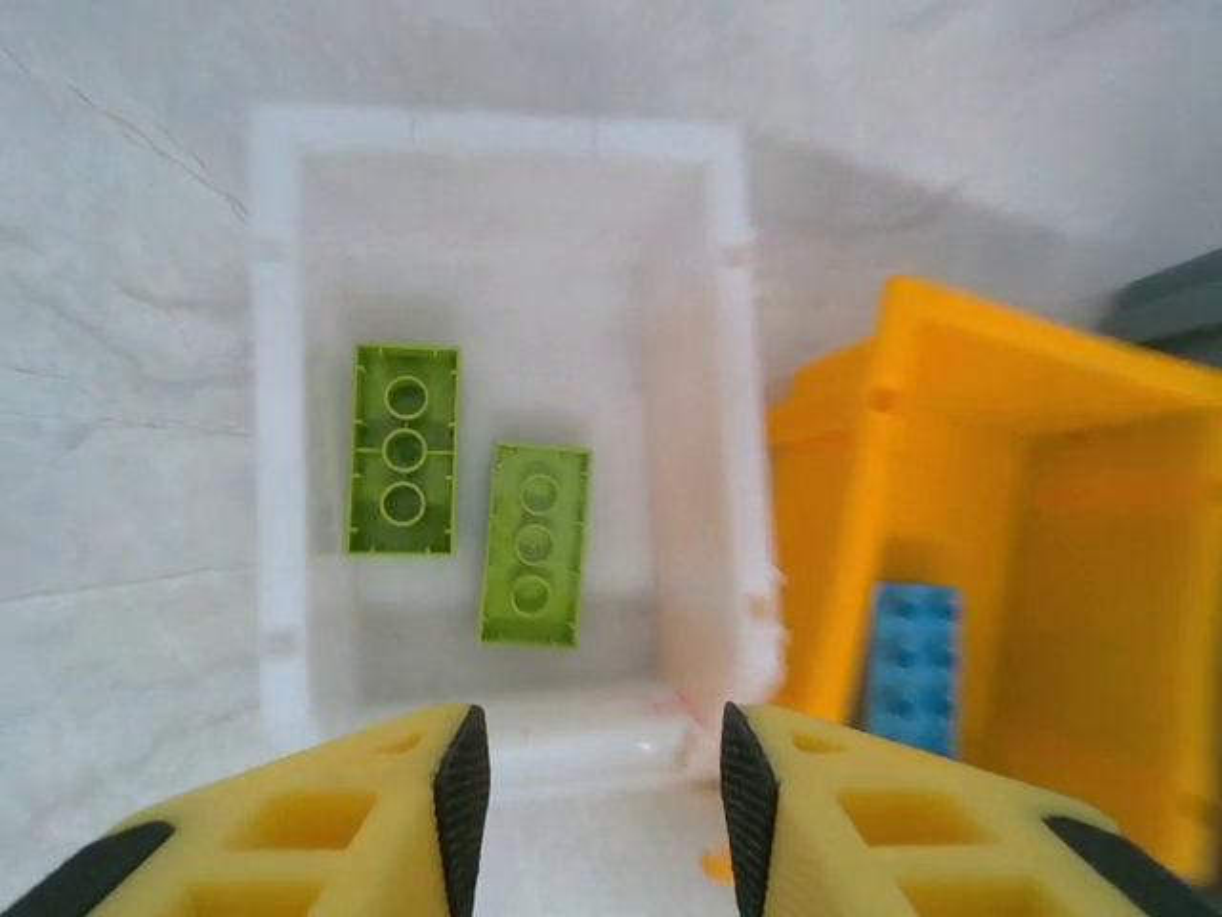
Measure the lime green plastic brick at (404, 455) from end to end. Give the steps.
Real size ~ 6.2 cm
Endpoints: (400, 552), (409, 348)
Apparent size = sqrt((409 - 400)**2 + (552 - 348)**2) = 204 px
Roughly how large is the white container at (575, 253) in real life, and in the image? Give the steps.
Real size ~ 18.3 cm
Endpoints: (509, 117), (524, 790)
Apparent size = sqrt((524 - 509)**2 + (790 - 117)**2) = 673 px
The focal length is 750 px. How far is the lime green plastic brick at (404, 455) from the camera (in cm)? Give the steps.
Distance from the camera = focal length * real size / apparent size = 750 * 6.2 / 204 = 22.8 cm
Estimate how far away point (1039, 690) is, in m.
0.256
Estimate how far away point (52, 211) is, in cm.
23.3
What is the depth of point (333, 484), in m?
0.238
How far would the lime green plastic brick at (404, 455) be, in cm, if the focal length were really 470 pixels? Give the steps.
Distance from the camera = focal length * real size / apparent size = 470 * 6.2 / 204 = 14.3 cm
